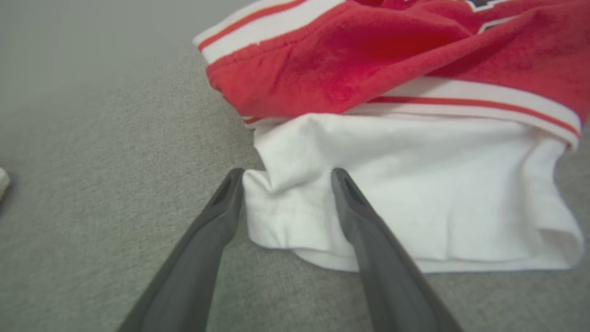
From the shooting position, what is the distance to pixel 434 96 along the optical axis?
0.344 ft

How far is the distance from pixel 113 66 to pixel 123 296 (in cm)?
25.6

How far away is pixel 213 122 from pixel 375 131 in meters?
0.099

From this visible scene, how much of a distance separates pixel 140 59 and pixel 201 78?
121 millimetres

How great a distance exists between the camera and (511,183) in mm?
89

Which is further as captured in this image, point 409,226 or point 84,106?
point 84,106

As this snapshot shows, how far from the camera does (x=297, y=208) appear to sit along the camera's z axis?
0.320 feet

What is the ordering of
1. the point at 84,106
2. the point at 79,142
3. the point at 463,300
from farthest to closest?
the point at 84,106, the point at 79,142, the point at 463,300

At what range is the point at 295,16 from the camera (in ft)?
0.292

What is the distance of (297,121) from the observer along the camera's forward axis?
0.315 ft

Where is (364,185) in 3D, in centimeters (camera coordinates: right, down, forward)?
(3.1, 1.1, 10.1)

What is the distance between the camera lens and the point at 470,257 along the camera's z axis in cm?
8.1

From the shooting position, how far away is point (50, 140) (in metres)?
0.169

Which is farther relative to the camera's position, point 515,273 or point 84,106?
point 84,106

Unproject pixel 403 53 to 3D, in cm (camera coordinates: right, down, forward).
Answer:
(4.8, -4.7, 9.9)

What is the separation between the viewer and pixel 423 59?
94 millimetres

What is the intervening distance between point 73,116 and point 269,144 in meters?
0.202

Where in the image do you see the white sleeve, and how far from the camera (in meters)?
(415, 194), 0.095 meters
